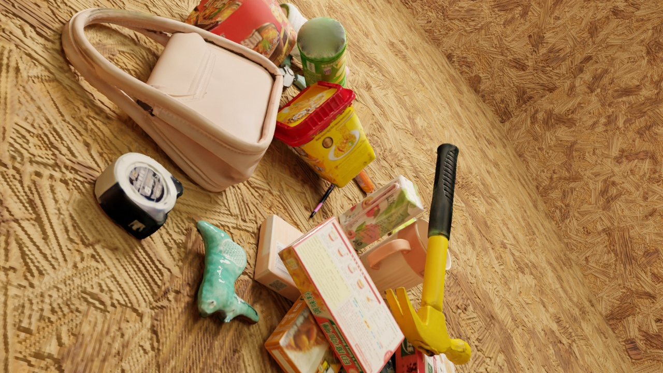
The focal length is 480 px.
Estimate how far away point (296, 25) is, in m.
0.852
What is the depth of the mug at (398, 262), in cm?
67.7
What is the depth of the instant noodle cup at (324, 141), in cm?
69.2
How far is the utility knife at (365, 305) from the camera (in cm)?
64.3
